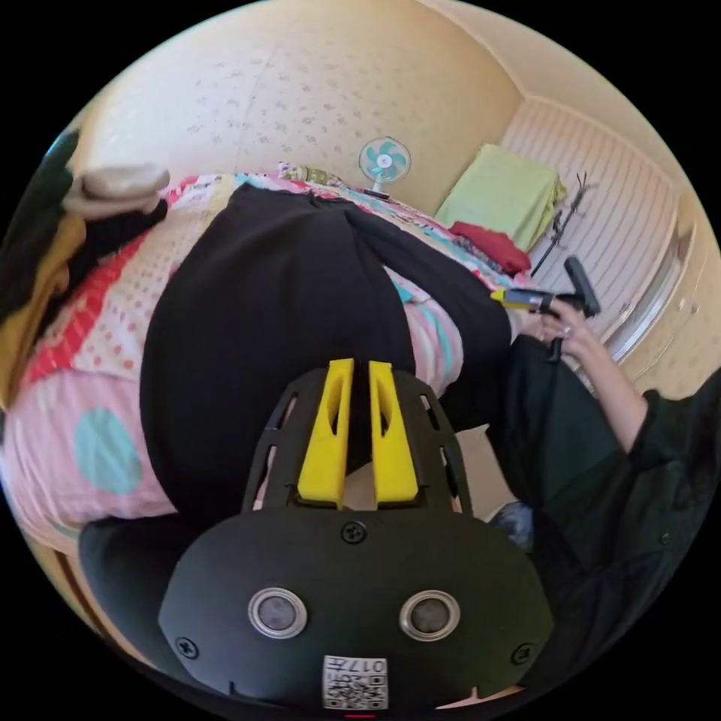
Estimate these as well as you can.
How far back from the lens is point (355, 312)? roughly 19.8 cm
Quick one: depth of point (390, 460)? roughly 7.1 cm
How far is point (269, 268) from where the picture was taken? roughly 19.4 cm
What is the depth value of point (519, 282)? roughly 71.0 cm
